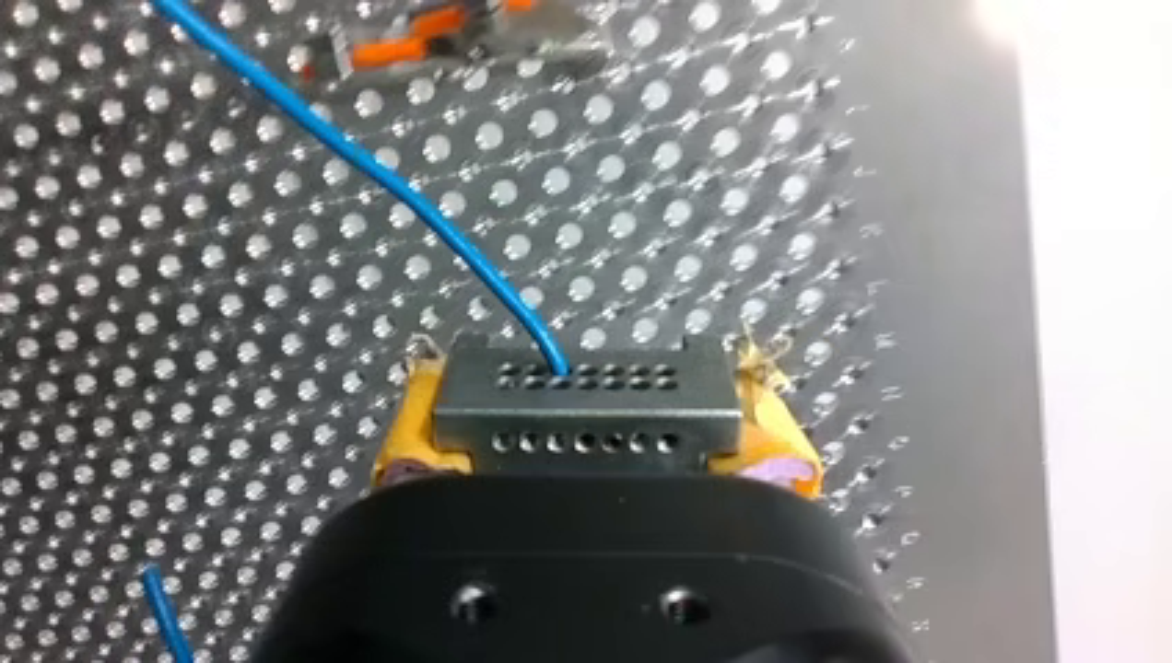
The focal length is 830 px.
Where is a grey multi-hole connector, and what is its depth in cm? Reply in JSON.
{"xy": [639, 412], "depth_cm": 11.5}
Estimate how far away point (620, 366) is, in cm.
12.5
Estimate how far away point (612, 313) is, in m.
0.309
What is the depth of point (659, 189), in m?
0.292
